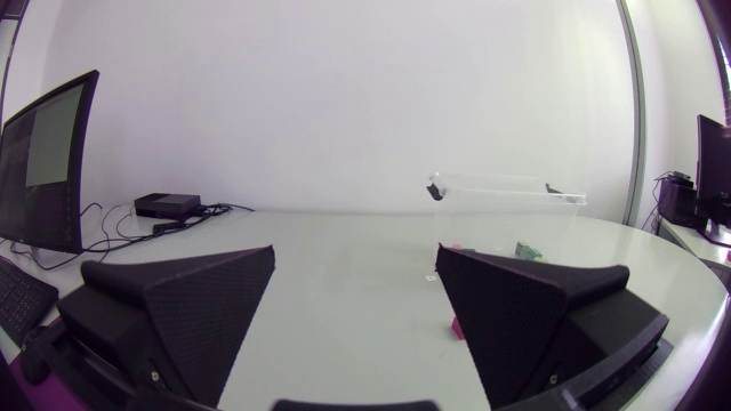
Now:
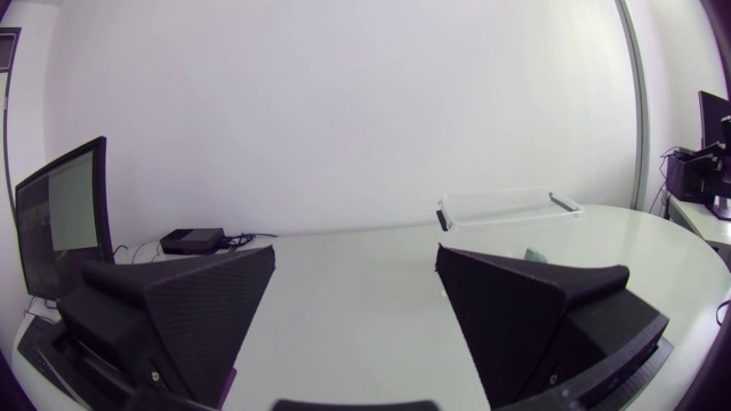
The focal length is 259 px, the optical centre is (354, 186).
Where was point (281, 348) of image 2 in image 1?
hidden
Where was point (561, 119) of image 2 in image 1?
[558, 126]
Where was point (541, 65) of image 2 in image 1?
[543, 70]
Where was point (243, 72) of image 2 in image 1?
[245, 38]
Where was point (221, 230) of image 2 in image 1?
[197, 197]
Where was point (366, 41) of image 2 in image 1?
[371, 22]
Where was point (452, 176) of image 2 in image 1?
[444, 167]
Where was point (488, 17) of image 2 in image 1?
[494, 17]
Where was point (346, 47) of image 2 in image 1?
[351, 25]
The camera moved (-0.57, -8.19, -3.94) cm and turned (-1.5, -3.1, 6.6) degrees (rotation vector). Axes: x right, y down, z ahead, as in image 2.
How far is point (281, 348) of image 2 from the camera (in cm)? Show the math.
In image 1: hidden, so can't triangulate
Depth ≈ 36.7 cm
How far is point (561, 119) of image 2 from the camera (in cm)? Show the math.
In image 1: (558, 126)
Lens distortion: too large to triangulate
Depth ≈ 73.8 cm
